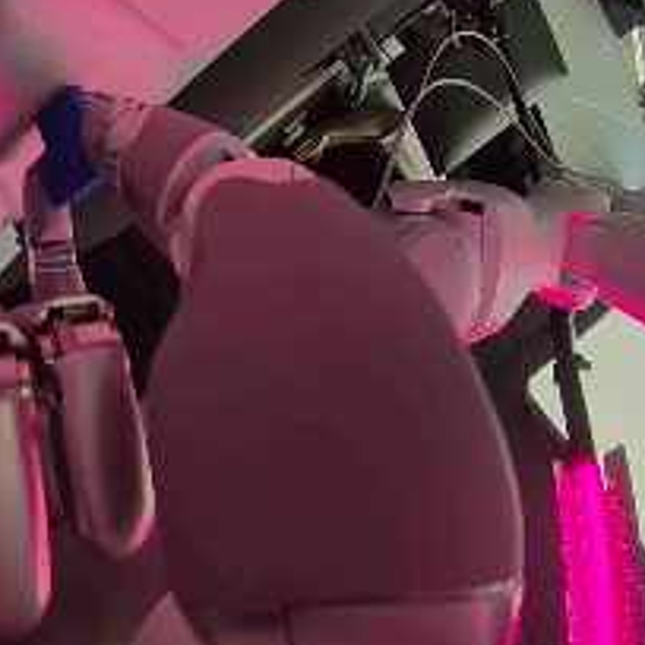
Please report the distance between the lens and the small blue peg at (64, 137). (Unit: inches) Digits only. 4.0
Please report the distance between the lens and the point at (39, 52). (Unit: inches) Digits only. 3.3
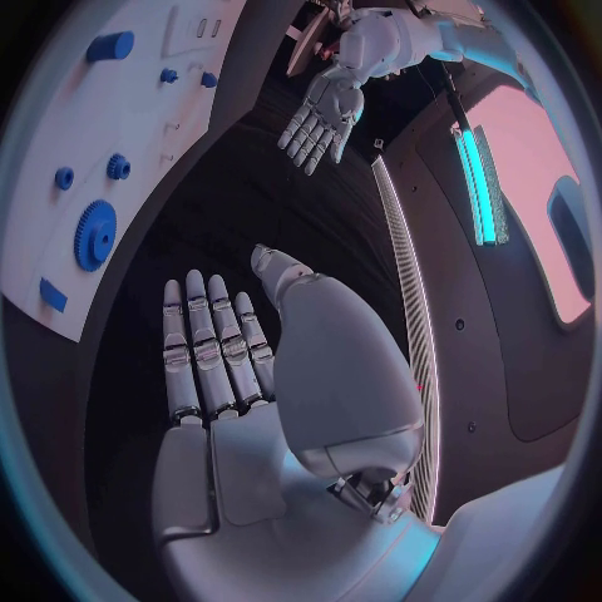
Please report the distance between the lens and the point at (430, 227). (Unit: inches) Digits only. 49.8
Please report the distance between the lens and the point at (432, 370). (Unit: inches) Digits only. 37.1
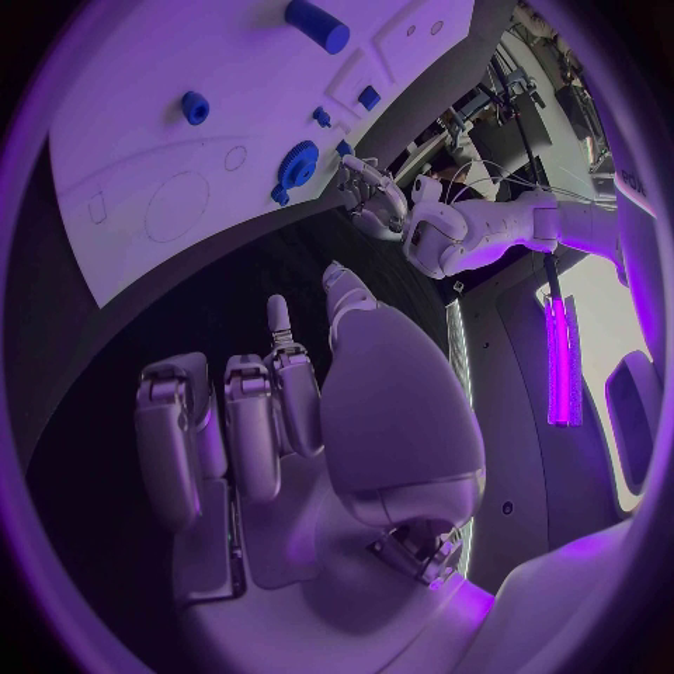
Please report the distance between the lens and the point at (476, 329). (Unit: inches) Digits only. 72.9
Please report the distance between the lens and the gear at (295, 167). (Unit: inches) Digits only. 7.8
